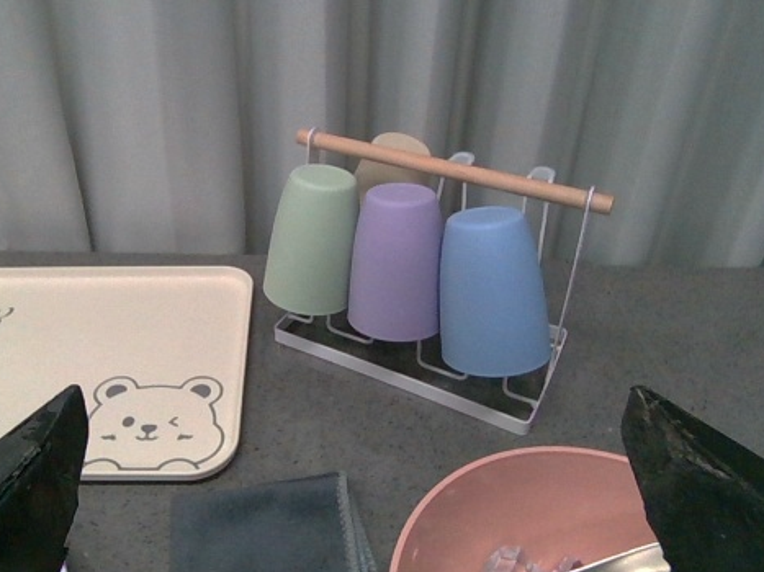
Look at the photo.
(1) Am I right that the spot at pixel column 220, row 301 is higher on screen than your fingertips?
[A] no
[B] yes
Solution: [B] yes
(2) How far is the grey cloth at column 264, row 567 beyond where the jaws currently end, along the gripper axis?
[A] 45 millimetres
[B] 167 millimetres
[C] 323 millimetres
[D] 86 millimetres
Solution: [B] 167 millimetres
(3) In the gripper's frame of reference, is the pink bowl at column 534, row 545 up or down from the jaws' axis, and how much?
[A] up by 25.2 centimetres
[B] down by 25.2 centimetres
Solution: [B] down by 25.2 centimetres
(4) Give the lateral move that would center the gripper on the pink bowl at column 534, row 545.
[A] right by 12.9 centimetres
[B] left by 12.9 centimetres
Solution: [A] right by 12.9 centimetres
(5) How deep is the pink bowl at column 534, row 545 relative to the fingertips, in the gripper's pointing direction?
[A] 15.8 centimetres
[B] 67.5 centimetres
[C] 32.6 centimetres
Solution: [A] 15.8 centimetres
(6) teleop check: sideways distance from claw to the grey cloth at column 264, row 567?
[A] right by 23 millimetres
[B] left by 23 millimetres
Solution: [B] left by 23 millimetres
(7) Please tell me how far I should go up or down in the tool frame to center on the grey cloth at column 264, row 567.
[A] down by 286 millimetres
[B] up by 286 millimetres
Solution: [A] down by 286 millimetres
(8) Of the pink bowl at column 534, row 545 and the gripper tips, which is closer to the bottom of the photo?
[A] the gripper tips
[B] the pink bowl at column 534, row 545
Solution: [B] the pink bowl at column 534, row 545
